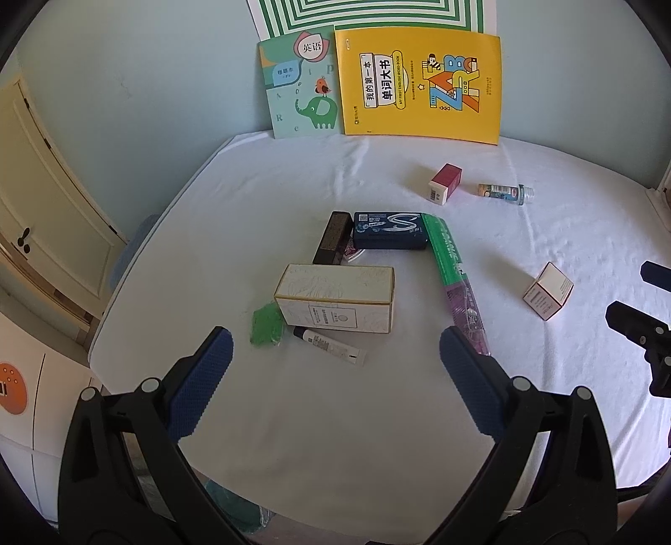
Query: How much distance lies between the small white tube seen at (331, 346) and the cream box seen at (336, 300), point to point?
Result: Around 5.4 centimeters.
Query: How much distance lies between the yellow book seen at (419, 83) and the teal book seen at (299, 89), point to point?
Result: Around 24.7 centimeters.
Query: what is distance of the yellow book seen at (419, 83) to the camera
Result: Around 38.3 centimeters.
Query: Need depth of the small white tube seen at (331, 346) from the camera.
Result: Around 24.7 centimeters.
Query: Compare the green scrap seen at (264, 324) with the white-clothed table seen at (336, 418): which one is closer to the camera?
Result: The white-clothed table.
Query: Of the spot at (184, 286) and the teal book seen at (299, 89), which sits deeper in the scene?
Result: The teal book seen at (299, 89).
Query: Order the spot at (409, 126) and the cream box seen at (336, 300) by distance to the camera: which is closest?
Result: The cream box seen at (336, 300).
